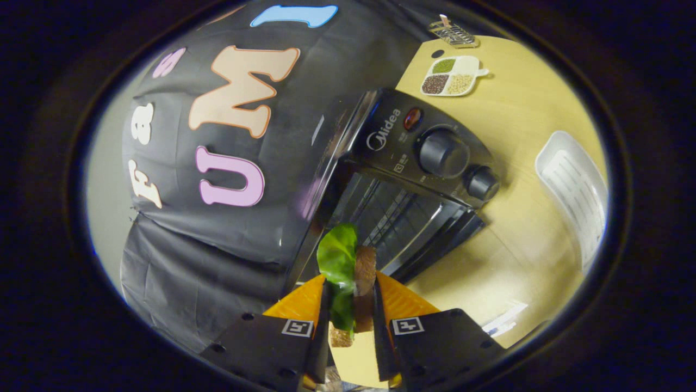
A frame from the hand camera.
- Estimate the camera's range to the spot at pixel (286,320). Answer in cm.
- I'd estimate 6.3 cm.
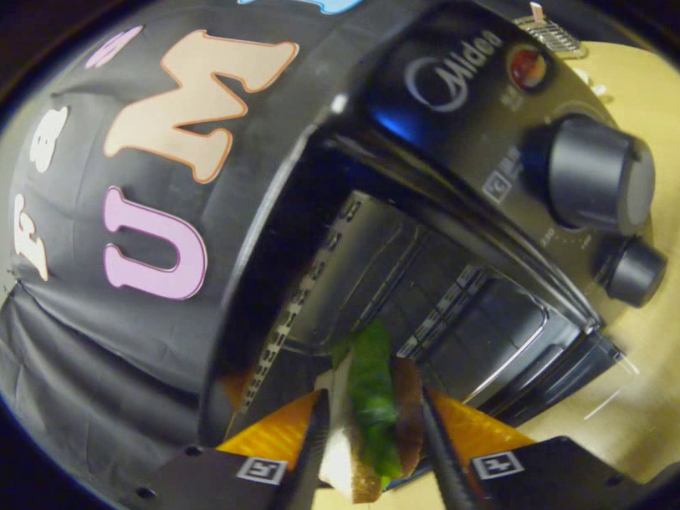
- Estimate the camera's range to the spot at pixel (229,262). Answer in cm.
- I'd estimate 62.8 cm.
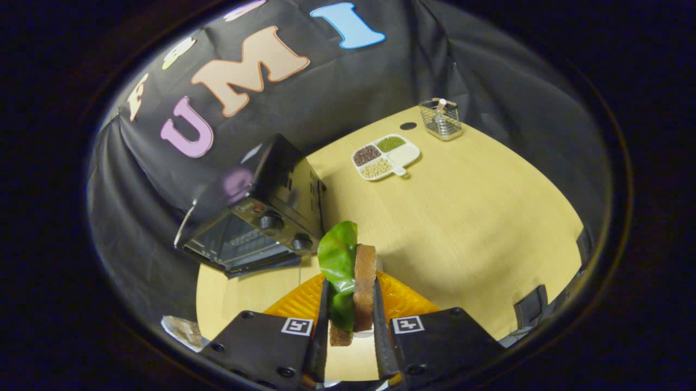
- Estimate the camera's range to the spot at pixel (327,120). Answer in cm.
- I'd estimate 59.6 cm.
